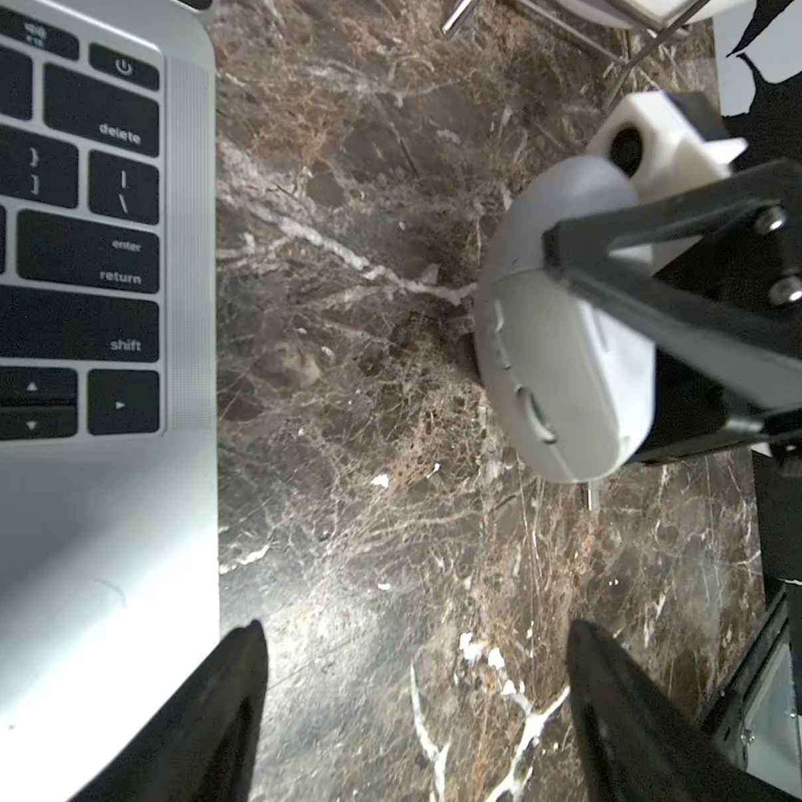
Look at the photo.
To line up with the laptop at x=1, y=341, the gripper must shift left.
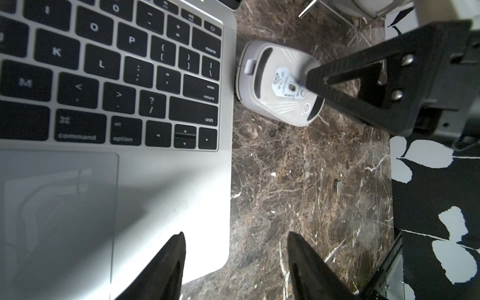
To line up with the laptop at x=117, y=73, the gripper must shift left.
